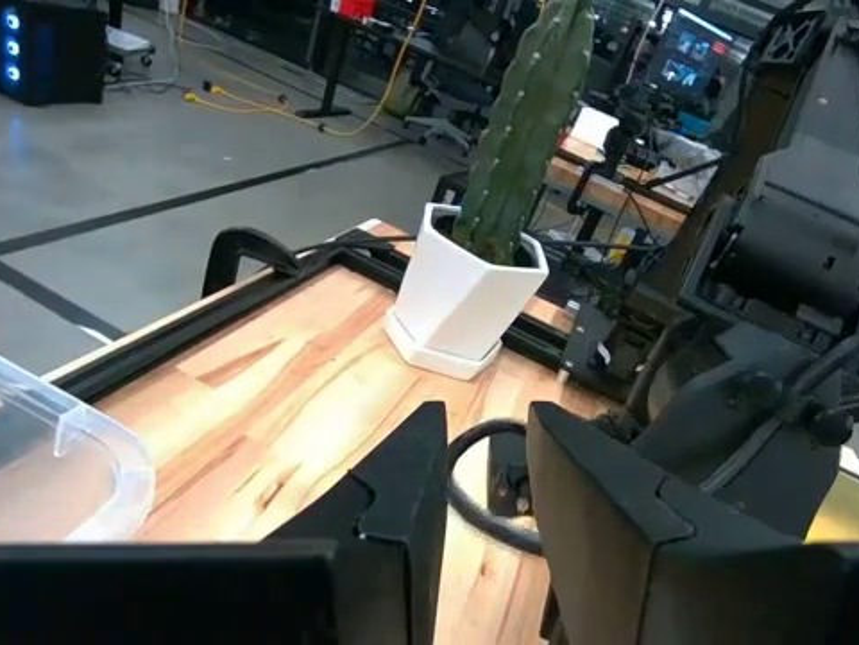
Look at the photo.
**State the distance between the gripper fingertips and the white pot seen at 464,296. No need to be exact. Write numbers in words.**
forty-four centimetres

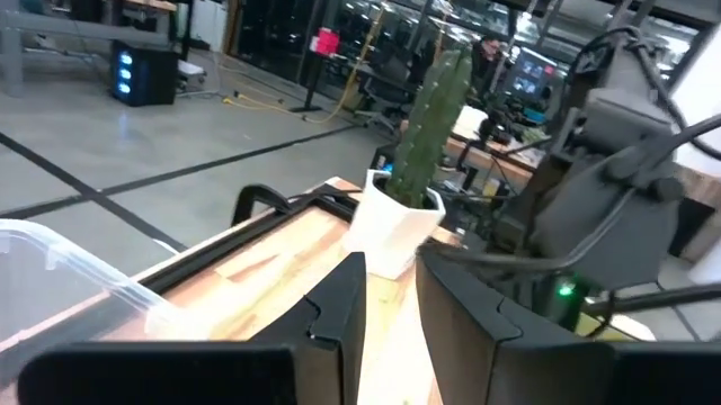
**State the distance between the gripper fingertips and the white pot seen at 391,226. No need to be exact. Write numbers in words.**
forty-five centimetres

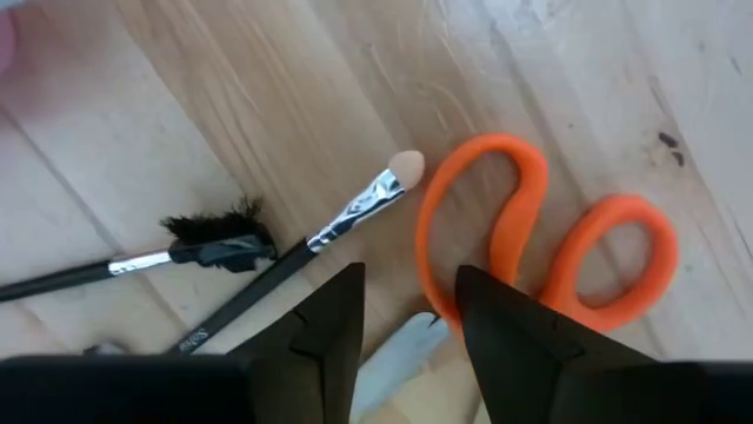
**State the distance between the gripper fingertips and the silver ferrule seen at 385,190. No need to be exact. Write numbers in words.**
three centimetres

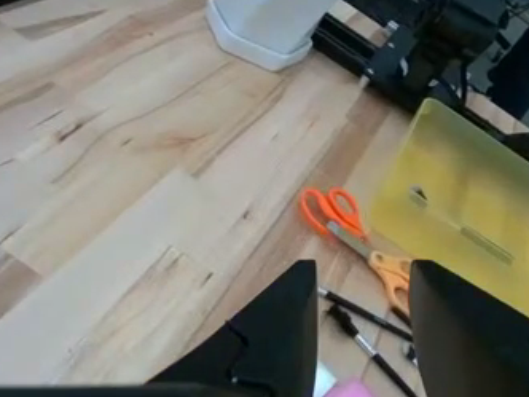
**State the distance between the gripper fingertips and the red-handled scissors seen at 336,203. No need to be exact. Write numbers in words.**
forty centimetres

